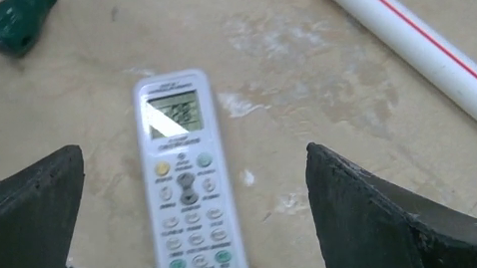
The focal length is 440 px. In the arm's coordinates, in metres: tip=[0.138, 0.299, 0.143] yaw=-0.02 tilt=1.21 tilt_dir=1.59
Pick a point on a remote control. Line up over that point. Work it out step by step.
Remote control: at (189, 183)
Spot straight below the gripper: (218, 196)
Error right in the image: about -0.017 m
Error up in the image: about 0.008 m
Image right, in the arm's axes = (cos(yaw), sin(yaw)) = (cos(-0.02), sin(-0.02)) = (1.000, -0.020)
Image up, in the arm's axes = (-sin(yaw), cos(yaw)) = (0.020, 1.000)
Move = error right * image right + error up * image up = -0.017 * (1.000, -0.020) + 0.008 * (0.020, 1.000) = (-0.017, 0.008) m
New position = tip + move = (0.138, 0.299) + (-0.017, 0.008) = (0.121, 0.307) m
Length of the move = sqrt((-0.017)^2 + 0.008^2) = 0.019 m
Lined up to begin with (within 0.02 m)? 0.019 < 0.02, so yes
